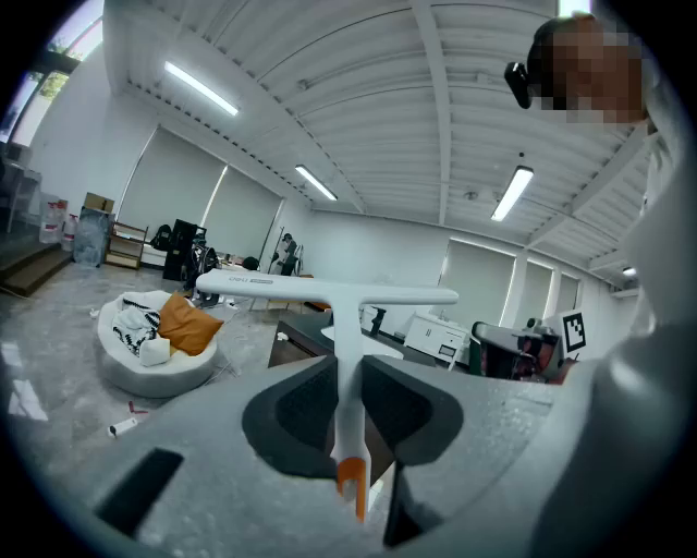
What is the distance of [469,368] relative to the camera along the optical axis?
2346mm

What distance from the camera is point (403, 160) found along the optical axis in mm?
2043

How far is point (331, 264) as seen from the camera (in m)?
4.425

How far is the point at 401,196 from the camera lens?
302.7cm

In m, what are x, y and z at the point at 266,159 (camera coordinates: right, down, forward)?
(-1.816, -2.519, 2.987)

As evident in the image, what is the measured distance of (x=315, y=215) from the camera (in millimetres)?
4967

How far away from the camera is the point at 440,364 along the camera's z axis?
2.526 m

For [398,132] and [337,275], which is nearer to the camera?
[398,132]

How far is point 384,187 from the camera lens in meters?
2.937

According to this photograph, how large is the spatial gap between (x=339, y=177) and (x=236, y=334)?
3.111m

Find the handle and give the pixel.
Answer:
(345,392)

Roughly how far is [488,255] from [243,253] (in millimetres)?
5822

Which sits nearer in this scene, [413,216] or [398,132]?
[398,132]

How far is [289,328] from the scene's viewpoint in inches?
30.17

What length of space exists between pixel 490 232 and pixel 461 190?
130.2cm

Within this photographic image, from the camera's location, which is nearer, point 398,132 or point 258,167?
point 398,132

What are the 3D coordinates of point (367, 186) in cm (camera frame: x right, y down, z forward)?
(38.5, -176.0, 310.3)

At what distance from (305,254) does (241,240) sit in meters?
1.852

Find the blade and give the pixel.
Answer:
[327,292]
